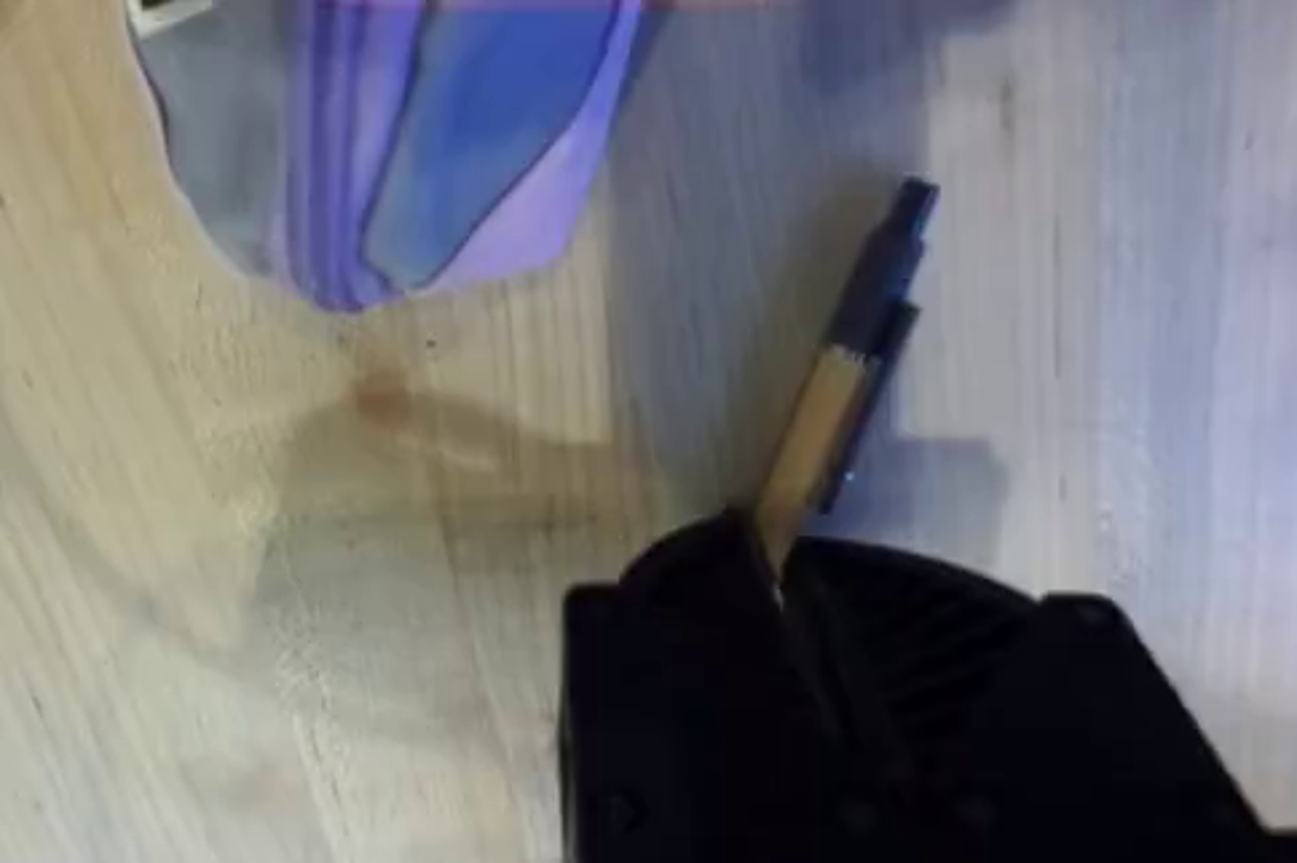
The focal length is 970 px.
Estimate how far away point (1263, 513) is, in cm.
20.3
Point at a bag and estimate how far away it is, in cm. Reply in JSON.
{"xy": [384, 124], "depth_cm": 10.3}
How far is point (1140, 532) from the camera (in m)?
0.205
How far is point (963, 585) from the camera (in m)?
0.169
